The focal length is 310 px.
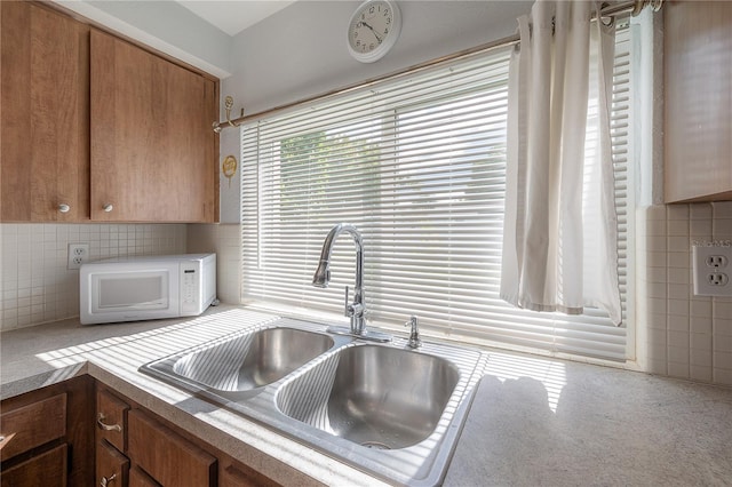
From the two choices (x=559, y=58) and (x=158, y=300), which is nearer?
(x=559, y=58)

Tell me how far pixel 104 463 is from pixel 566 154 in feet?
5.38

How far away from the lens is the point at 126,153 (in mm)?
1374

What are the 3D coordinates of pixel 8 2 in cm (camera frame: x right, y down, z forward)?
(-124, -83, 106)

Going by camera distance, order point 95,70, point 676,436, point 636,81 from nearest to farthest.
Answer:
point 676,436, point 636,81, point 95,70

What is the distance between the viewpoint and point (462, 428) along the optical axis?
0.62m

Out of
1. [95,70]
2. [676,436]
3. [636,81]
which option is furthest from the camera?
[95,70]

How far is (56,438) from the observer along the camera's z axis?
3.09ft

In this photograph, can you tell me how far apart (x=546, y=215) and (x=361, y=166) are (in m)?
0.76

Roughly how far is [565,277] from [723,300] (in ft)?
1.20

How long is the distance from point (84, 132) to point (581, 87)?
1785mm

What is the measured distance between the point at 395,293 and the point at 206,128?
55.3 inches

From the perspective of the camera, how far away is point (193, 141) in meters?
1.65

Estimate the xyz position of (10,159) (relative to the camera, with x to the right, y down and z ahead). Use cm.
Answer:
(-124, -29, 107)

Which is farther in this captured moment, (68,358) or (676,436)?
(68,358)

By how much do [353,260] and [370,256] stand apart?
9 cm

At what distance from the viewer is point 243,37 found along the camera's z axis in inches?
67.2

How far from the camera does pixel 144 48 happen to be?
56.7 inches

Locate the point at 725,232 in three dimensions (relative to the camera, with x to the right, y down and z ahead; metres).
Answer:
(0.91, -0.03, 0.77)

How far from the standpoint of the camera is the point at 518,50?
95cm

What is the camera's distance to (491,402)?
28.4 inches

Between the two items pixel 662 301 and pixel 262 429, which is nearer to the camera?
pixel 262 429

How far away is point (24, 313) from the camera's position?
1352mm
